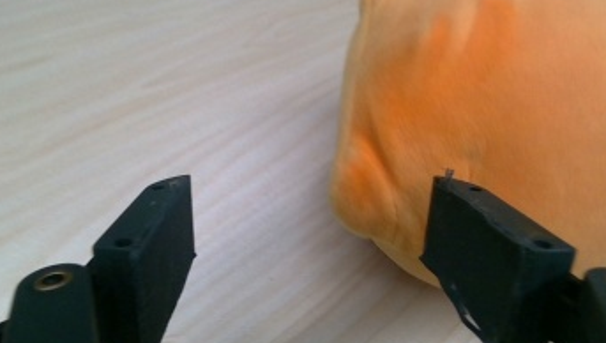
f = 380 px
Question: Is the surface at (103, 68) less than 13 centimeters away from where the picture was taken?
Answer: no

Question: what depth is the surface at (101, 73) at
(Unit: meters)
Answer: I'd estimate 0.224 meters.

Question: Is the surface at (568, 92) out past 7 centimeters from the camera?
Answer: yes

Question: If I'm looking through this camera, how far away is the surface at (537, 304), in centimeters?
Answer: 7.1 centimeters.

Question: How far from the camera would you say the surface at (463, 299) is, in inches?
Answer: Close to 3.4 inches.

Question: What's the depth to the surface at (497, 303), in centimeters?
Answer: It's 7.5 centimeters away.

